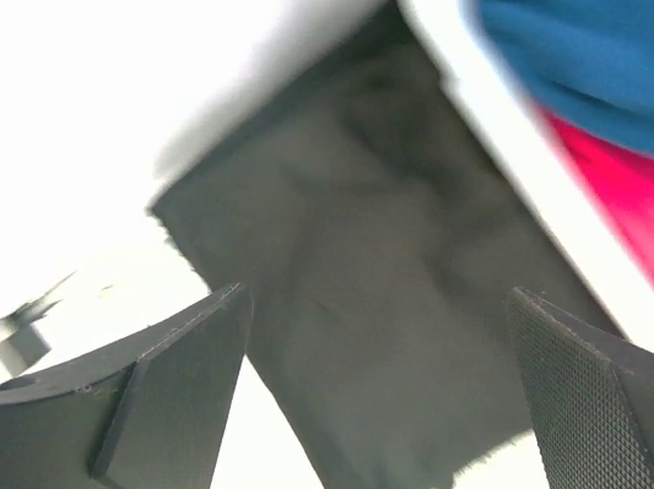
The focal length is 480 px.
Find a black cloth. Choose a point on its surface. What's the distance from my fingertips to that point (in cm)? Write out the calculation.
Where the fingertips would meet: at (374, 298), depth: about 14.9 cm
Black cloth: at (379, 240), depth: about 27.9 cm
Ahead = object depth - fingertip depth = 27.9 - 14.9 = 13.0 cm
Right of the fingertips: about 0.2 cm
Down from the fingertips: about -1.7 cm
Total distance = sqrt(ahead^2 + right^2 + down^2) = sqrt(13.0^2 + 0.2^2 + (-1.7)^2) = 13.1 cm
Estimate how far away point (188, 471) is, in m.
0.106
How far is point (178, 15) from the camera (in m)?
0.192
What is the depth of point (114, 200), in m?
0.307
